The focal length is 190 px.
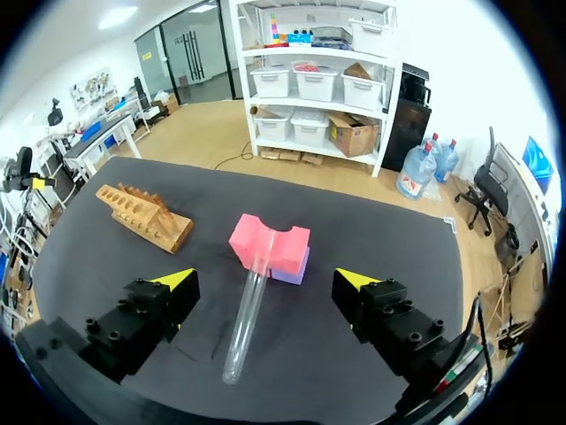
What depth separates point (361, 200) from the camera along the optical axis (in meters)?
0.320

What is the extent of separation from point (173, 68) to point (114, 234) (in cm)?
421.0

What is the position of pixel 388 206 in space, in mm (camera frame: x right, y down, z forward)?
(221, 1, 304)

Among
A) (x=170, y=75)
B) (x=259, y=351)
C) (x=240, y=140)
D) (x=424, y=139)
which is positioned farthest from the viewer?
(x=170, y=75)

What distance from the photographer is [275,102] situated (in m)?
1.275

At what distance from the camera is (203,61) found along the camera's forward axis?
2.624m

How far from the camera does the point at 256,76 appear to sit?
3.772 feet

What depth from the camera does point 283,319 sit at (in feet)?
0.669

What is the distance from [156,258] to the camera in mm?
270

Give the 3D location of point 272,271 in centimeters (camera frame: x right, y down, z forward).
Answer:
(0.2, 8.3, 22.7)

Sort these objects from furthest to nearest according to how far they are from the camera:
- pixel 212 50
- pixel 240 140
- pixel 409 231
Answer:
pixel 212 50, pixel 240 140, pixel 409 231

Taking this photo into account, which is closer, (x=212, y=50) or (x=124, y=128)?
(x=124, y=128)

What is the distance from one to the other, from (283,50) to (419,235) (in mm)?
1322

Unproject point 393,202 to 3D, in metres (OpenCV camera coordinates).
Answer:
(0.954, -0.029, 1.245)

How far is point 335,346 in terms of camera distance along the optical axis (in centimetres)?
17.1

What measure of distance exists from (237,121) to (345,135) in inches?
64.88

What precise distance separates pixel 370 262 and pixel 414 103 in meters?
1.466

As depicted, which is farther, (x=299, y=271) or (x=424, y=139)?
(x=424, y=139)

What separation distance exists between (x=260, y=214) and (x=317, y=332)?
20.7 cm

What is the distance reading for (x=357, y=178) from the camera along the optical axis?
1444 millimetres

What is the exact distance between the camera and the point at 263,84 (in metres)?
1.196

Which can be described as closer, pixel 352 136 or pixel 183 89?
pixel 352 136

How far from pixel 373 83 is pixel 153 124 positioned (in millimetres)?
3867
